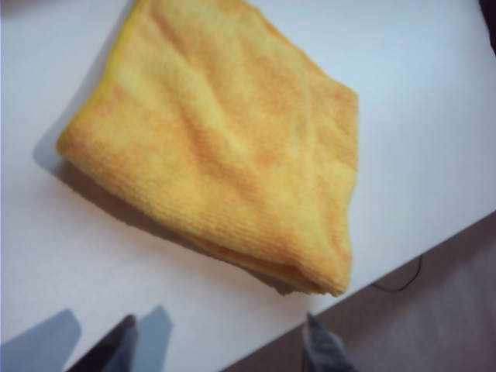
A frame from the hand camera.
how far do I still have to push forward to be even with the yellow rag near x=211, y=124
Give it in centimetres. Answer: 9.8 centimetres ahead.
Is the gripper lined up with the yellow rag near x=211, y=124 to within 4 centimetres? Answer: yes
